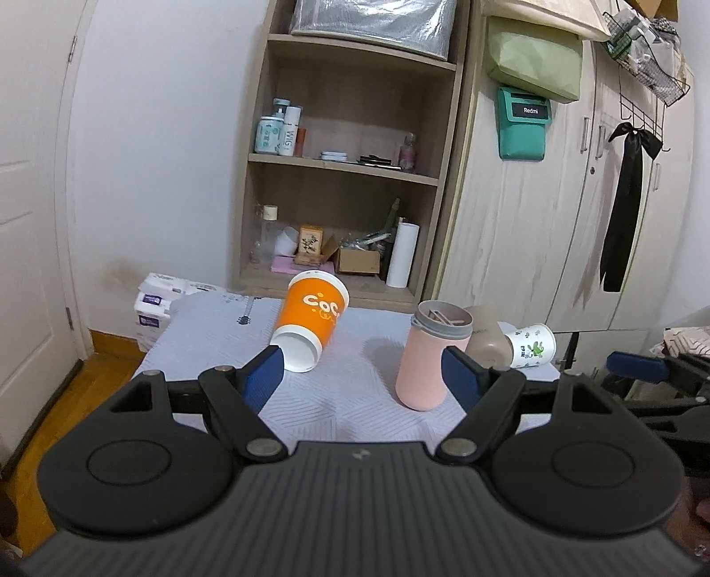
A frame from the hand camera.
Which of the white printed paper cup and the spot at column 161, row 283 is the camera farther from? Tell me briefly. Looks like the spot at column 161, row 283.
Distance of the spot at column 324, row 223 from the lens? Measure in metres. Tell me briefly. Maybe 1.066 metres.
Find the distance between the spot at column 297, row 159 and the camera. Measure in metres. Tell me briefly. Close to 0.736 metres.
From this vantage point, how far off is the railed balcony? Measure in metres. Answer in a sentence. I can't tell, because I don't see any railed balcony.
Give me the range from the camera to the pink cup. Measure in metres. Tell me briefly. Depth: 0.316 metres.
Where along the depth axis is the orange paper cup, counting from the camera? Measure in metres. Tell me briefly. 0.381 metres.
